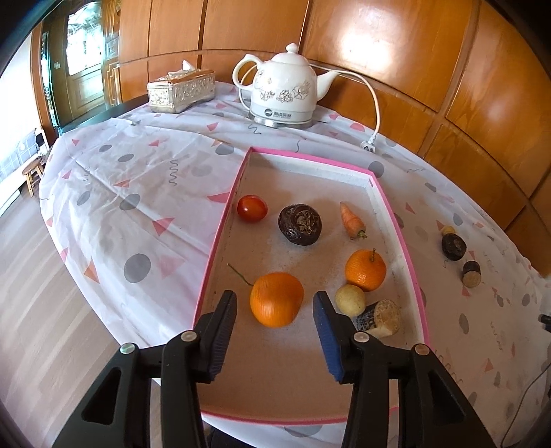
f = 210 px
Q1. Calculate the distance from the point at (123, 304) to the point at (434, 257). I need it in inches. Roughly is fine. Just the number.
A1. 15

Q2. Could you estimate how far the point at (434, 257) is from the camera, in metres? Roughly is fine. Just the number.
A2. 0.25

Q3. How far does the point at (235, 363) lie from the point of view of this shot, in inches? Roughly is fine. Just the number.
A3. 5

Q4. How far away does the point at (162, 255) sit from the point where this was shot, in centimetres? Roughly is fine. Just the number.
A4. 18

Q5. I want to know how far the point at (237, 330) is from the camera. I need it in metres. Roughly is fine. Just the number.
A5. 0.15

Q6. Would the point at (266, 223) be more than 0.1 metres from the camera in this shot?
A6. yes

